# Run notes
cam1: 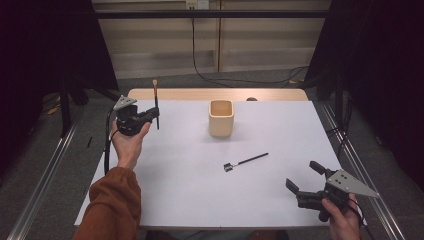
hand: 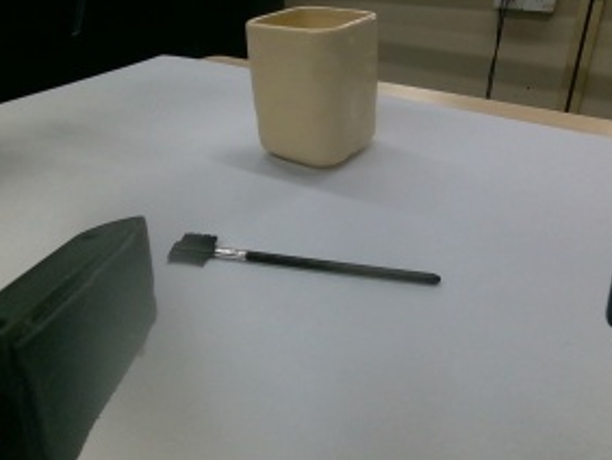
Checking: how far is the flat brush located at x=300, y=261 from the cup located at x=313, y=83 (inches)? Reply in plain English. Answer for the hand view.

About 5.3 inches.

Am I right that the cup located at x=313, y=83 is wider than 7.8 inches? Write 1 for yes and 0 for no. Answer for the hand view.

0

